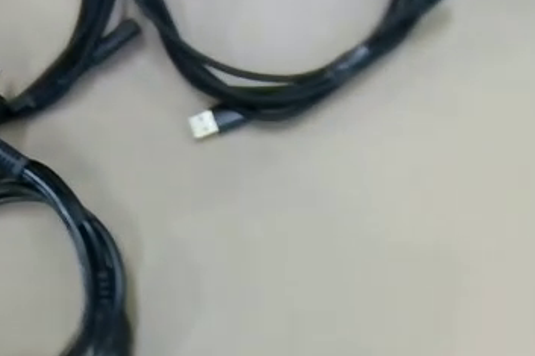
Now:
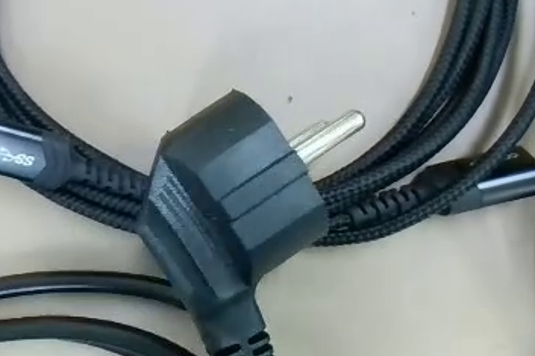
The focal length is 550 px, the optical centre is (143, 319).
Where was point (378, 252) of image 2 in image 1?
[86, 98]
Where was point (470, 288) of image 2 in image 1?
[140, 95]
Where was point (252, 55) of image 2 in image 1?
[11, 42]
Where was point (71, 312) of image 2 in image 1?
out of view
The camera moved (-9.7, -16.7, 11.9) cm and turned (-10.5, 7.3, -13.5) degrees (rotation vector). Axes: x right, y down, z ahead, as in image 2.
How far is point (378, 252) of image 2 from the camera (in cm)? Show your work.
Match in image 1: (86, 98)
Lens distortion: too large to triangulate
Depth ≈ 14.5 cm
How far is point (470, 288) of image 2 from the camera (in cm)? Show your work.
Match in image 1: (140, 95)
Lens distortion: too large to triangulate
Depth ≈ 14.2 cm
